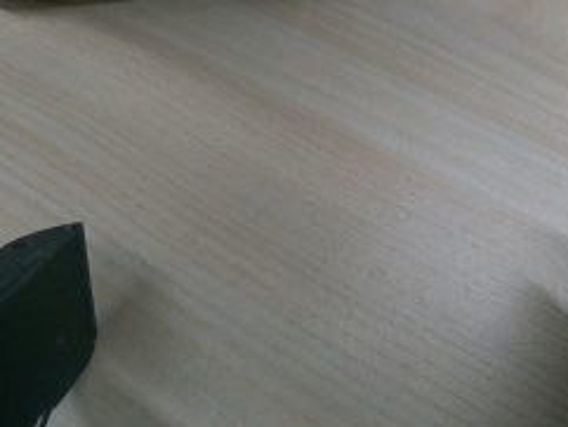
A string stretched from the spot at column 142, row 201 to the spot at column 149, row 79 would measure 1.3 in.
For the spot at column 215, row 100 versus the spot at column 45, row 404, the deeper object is the spot at column 215, row 100.
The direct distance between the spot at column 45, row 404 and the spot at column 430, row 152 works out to 3.5 in.
